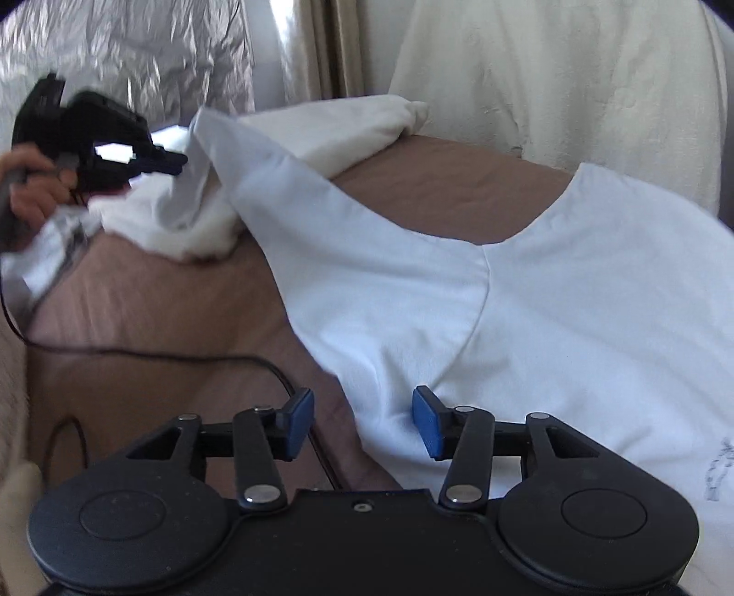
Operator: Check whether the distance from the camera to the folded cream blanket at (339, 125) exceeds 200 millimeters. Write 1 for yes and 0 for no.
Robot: 1
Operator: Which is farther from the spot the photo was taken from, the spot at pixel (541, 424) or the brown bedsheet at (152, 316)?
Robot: Between the spot at pixel (541, 424) and the brown bedsheet at (152, 316), the greater distance from the camera belongs to the brown bedsheet at (152, 316).
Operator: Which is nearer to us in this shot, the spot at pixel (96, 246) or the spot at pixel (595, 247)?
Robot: Between the spot at pixel (96, 246) and the spot at pixel (595, 247), the lens is nearest to the spot at pixel (595, 247).
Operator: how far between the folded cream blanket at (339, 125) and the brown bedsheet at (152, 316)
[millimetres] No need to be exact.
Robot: The Euclidean distance from the folded cream blanket at (339, 125) to the brown bedsheet at (152, 316) measures 384 millimeters.
